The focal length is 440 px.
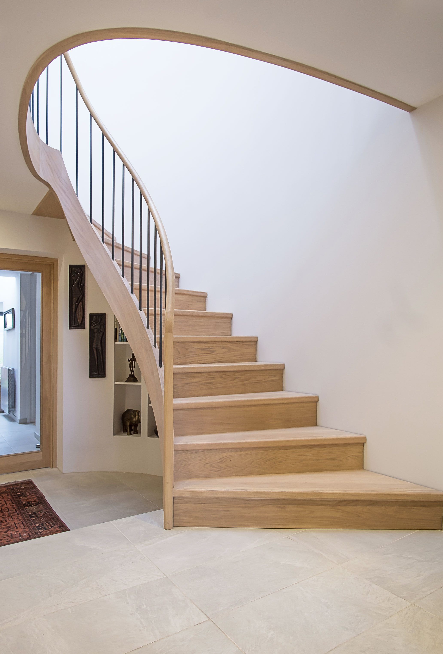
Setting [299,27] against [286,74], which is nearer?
[299,27]

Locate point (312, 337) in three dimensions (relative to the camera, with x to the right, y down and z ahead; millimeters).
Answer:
(635, 70, 3102)

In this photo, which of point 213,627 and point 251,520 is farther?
point 251,520

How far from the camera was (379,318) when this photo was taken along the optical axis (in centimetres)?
261

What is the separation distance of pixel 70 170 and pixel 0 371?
225 cm

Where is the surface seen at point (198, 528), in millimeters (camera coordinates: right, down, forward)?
(-119, 1016, 2238)

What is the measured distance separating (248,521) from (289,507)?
22 cm

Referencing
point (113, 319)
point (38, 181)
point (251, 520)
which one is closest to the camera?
point (251, 520)

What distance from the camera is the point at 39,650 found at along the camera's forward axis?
139 centimetres

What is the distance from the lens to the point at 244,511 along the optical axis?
2.24 metres

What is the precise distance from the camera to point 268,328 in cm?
351

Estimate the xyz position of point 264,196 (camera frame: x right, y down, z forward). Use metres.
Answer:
(0.35, -1.05, 3.59)

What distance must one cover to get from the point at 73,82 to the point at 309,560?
15.3ft

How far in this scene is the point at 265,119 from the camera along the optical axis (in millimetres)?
3650

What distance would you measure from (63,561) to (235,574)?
2.49ft

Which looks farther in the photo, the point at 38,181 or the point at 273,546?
the point at 38,181

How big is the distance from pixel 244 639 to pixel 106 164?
4549 millimetres

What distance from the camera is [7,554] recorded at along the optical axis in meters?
2.02

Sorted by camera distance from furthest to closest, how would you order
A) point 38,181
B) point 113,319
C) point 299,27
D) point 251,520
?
1. point 113,319
2. point 38,181
3. point 251,520
4. point 299,27

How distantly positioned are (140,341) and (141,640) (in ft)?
5.34

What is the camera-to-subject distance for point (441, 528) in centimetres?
227

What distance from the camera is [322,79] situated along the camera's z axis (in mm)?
2175

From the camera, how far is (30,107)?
2.53 metres
